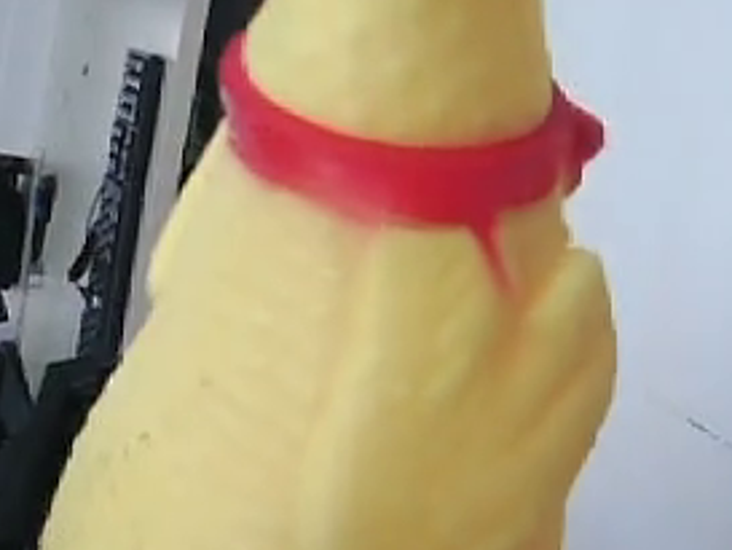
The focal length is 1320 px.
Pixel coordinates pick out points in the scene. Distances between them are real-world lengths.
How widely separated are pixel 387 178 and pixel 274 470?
0.031 metres

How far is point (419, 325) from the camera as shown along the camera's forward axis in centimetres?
13.0

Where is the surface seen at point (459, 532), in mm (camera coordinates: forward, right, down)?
(135, 10, 26)

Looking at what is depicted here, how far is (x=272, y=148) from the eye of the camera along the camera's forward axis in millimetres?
131

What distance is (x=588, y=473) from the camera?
52.6cm

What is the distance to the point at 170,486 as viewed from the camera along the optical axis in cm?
13.8

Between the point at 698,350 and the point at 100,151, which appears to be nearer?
the point at 698,350

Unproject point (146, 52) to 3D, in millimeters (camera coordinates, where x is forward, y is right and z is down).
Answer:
(1692, -275, -280)

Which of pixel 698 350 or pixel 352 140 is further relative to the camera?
pixel 698 350

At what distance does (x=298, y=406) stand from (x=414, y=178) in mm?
25

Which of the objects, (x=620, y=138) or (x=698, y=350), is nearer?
(x=698, y=350)

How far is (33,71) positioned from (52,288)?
0.655 metres

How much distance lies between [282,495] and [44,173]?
8.316 feet

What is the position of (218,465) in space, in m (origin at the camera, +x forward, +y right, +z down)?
(0.135, -0.015, 0.019)

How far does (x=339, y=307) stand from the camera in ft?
0.429

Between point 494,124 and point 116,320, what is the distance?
152.7cm

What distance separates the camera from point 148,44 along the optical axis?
5.694ft

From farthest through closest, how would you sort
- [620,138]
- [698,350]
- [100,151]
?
[100,151]
[620,138]
[698,350]

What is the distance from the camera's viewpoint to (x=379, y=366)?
0.426ft

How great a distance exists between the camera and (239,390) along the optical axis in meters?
0.135

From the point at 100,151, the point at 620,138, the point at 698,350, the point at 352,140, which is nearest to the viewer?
the point at 352,140

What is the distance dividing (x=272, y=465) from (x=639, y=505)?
0.379m

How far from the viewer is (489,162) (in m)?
0.129
